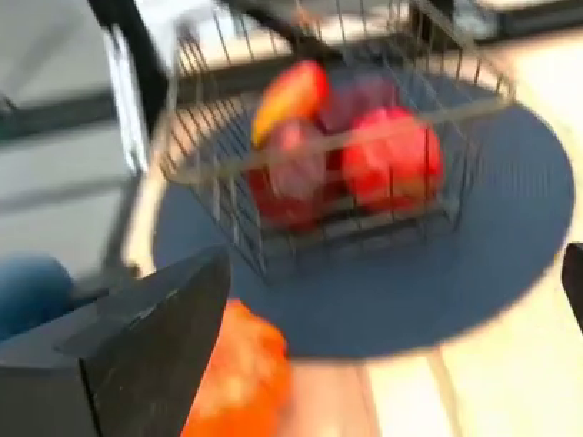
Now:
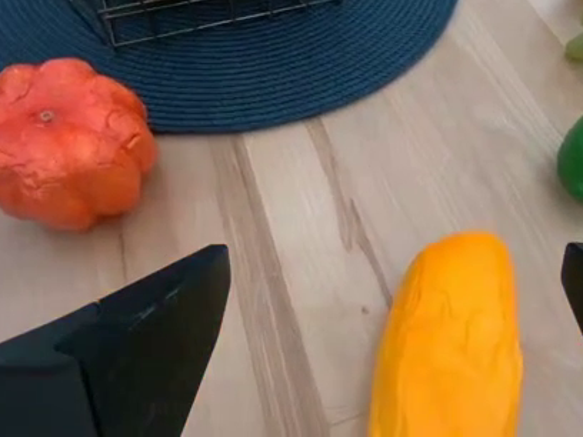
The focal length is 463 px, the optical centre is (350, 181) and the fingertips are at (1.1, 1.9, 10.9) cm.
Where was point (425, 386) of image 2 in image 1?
out of view
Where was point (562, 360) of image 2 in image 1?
out of view
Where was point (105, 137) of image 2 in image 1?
[251, 379]
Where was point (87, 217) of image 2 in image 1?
out of view
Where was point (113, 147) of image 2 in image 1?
[257, 388]
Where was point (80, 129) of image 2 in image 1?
[234, 373]
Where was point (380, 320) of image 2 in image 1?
out of view
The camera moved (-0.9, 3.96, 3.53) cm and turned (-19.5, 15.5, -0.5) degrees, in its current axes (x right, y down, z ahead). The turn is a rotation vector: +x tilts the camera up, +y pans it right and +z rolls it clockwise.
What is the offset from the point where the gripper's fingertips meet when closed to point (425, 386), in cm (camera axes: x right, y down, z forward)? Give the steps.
Same point in image 1: out of view, so can't triangulate
Estimated depth ~ 16.3 cm
Right of the camera = (x - centre x) * depth / focal length = (425 - 350) * 16.3 / 463 = 2.6 cm
Down from the camera = (y - centre y) * depth / focal length = (386 - 181) * 16.3 / 463 = 7.2 cm
From the fingertips = (right, down, depth) - fingertips = (2.6, 7.2, 16.3) - (1.1, 1.9, 10.9) = (1.5, 5.3, 5.4) cm
Would closing now pinch that exact spot? no
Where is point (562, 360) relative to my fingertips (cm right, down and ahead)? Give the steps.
Same point in image 1: out of view, so can't triangulate
Estimated depth ~ 21.8 cm
Right of the camera = (x - centre x) * depth / focal length = (562 - 350) * 21.8 / 463 = 10.0 cm
Down from the camera = (y - centre y) * depth / focal length = (360 - 181) * 21.8 / 463 = 8.4 cm
From the fingertips = (right, down, depth) - fingertips = (10.0, 8.4, 21.8) - (1.1, 1.9, 10.9) = (8.9, 6.5, 10.9) cm
Would closing now pinch that exact spot? no
